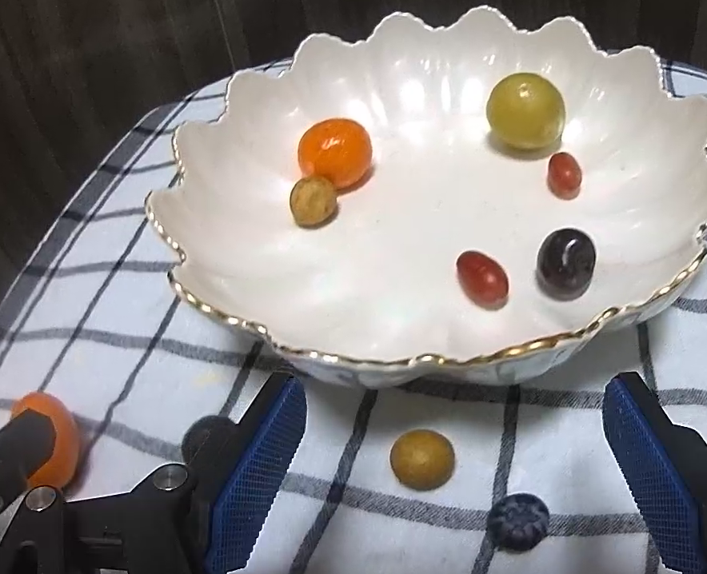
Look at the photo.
Say the depth of pixel 181,88. Answer in a sentence. Seen from the camera, pixel 181,88 lies at a depth of 561 mm.
how far apart pixel 345,7 and pixel 660,452
Answer in a sentence. The distance separating pixel 345,7 and pixel 660,452 is roughly 659 mm.
What distance is pixel 553,299 from the camera at? Answer in a sentence. The camera is separated from pixel 553,299 by 208 mm.
So which is further, pixel 660,452 or pixel 581,197? Answer in a sentence. For pixel 660,452 versus pixel 581,197, the deeper object is pixel 581,197.
How far from pixel 553,299 is pixel 94,341? Answer in a sentence. In the real scene, pixel 94,341 and pixel 553,299 are separated by 245 mm, point to point.
Could you tell me how far apart pixel 181,88 and pixel 269,423 really are? Answer in a sentence. Between pixel 181,88 and pixel 269,423, the distance is 572 mm.
